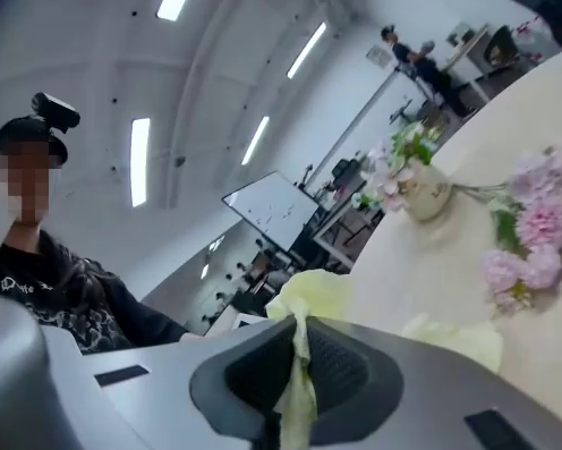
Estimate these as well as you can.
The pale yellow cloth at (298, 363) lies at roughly 88 mm from the camera.
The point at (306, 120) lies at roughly 4203 mm from the camera.
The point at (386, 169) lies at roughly 278 mm from the camera.
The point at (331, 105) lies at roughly 3780 mm from the camera.
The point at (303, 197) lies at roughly 2709 mm from the camera.
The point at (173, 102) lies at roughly 2293 mm from the camera.
